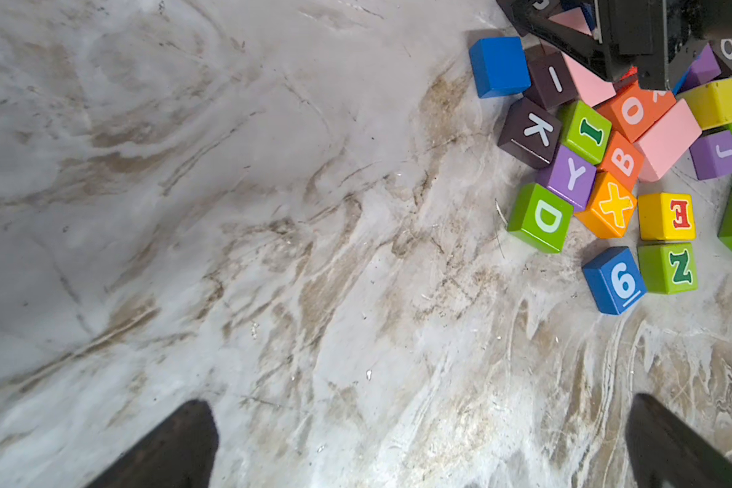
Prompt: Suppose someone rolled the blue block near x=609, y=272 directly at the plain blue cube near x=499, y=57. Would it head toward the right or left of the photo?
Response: left

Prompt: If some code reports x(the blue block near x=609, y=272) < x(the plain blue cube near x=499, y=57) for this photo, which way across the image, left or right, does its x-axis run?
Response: left

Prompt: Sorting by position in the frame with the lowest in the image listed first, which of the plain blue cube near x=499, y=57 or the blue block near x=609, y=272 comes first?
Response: the blue block

